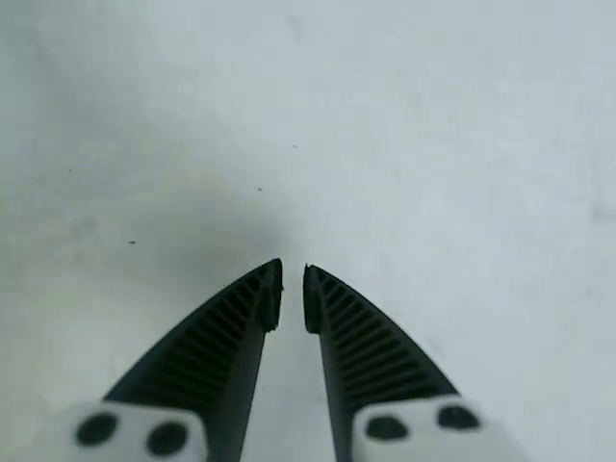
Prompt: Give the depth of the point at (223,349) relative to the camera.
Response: Estimated at 10.0 centimeters.

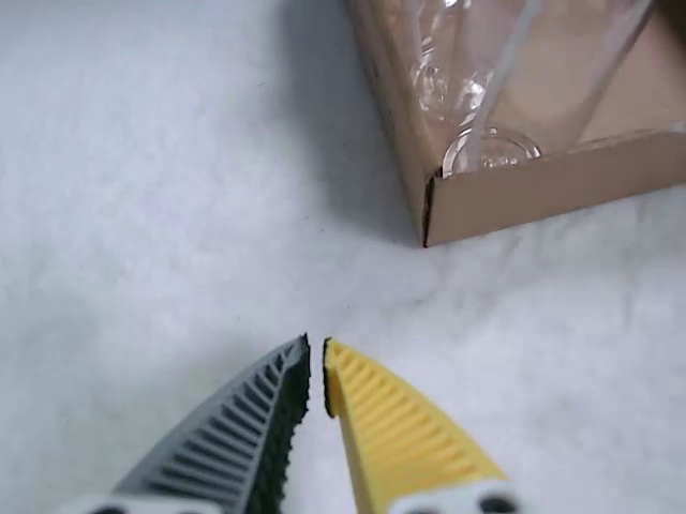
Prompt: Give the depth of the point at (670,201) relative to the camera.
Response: Estimated at 16.8 centimeters.

